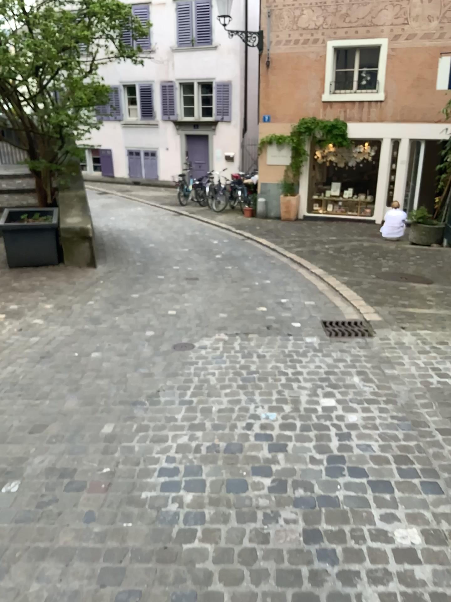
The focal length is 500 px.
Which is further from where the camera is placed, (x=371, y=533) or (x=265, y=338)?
(x=265, y=338)

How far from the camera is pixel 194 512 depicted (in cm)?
213

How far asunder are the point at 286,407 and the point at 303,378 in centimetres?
43

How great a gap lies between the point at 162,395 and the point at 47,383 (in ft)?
2.67

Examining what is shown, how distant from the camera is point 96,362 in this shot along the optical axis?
3.72 m

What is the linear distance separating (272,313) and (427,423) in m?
2.29

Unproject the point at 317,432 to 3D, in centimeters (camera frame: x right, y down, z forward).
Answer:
(50, 75, 272)

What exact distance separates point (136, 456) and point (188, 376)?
99 cm

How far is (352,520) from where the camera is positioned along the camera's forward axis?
2.07 meters

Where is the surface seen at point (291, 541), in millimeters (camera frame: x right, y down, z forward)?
(260, 959, 1964)

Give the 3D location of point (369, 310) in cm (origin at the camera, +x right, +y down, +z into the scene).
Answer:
(139, 15, 486)

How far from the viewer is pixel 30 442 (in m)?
2.68

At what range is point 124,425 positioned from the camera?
283cm

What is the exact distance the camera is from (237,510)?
7.02 ft

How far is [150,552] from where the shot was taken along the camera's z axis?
1.93m

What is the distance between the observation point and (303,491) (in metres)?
2.25

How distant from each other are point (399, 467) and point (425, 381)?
107 centimetres

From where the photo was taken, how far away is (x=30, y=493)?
2.27 m

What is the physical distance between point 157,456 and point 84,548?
640 mm
